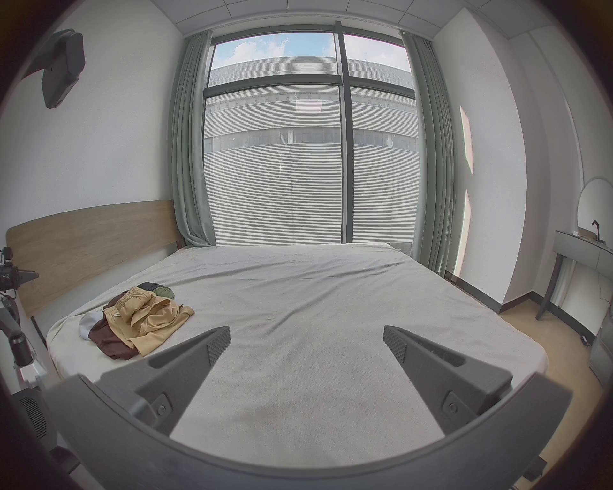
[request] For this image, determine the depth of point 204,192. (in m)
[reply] Approx. 1.34 meters
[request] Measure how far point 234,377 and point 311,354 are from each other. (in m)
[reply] Approx. 0.20 meters
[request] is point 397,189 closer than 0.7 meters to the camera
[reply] No
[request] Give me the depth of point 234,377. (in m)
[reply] Approx. 0.31 meters
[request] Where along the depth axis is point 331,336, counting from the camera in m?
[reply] Approx. 0.45 meters
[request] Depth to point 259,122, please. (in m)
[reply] Approx. 1.33 meters
